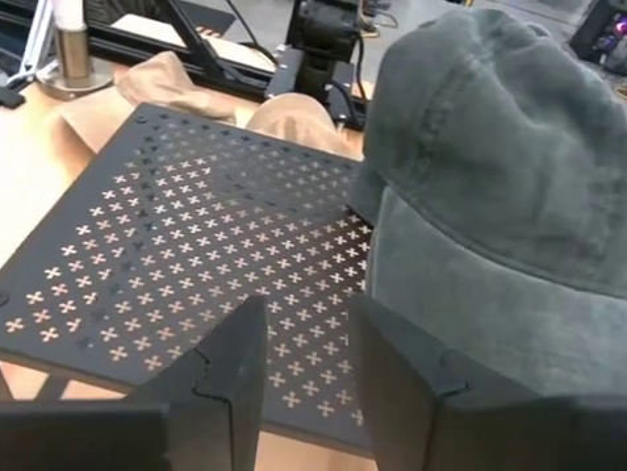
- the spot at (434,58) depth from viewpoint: 0.208 meters
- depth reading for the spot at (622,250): 0.196 meters
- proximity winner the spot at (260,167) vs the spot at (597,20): the spot at (260,167)
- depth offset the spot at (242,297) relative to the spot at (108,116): -0.231 meters
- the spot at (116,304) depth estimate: 0.198 meters
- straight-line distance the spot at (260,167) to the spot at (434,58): 0.136 meters
